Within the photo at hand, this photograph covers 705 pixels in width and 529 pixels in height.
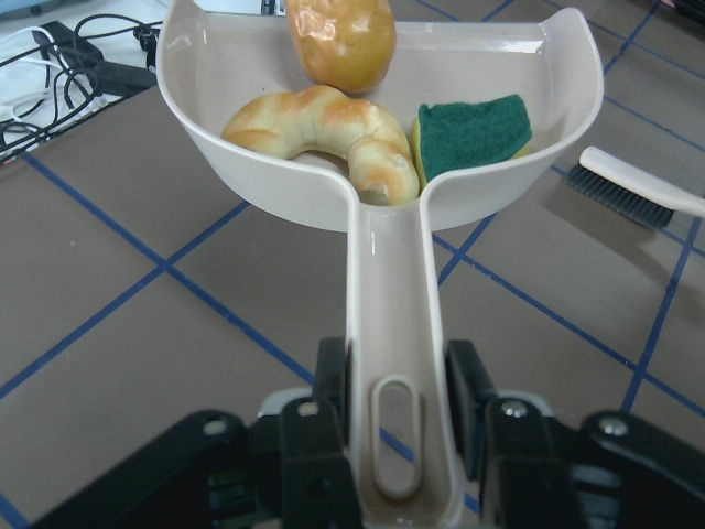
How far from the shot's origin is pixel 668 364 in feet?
1.943

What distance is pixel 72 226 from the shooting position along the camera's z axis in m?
0.555

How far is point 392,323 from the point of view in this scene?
162 mm

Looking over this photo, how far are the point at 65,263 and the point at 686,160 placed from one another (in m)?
0.877

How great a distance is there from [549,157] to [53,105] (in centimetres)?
68.7

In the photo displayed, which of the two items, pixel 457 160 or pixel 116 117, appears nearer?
pixel 457 160

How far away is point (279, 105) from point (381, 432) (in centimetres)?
16.3

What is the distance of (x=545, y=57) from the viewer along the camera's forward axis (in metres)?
0.278

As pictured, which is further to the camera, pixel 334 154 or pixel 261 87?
pixel 261 87

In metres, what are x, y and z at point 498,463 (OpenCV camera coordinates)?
(0.025, 0.036, 0.091)

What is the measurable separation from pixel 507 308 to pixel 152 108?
53.3 cm

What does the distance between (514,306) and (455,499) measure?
1.641 feet

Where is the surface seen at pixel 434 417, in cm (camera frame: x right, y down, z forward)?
(2.1, 4.2, 14.1)

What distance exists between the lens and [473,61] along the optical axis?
11.12 inches

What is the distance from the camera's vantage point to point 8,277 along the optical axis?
508mm

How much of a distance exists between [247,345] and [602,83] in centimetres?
39.5

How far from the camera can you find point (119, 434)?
451 mm

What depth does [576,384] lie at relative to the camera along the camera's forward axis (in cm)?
55.4

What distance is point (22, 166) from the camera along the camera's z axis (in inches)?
23.58

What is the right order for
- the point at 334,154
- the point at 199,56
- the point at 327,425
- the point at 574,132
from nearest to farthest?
the point at 327,425
the point at 574,132
the point at 334,154
the point at 199,56

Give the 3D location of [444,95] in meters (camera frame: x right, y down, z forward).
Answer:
(0.047, -0.090, 0.274)

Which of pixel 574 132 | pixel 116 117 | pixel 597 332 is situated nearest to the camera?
pixel 574 132

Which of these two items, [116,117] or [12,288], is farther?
[116,117]
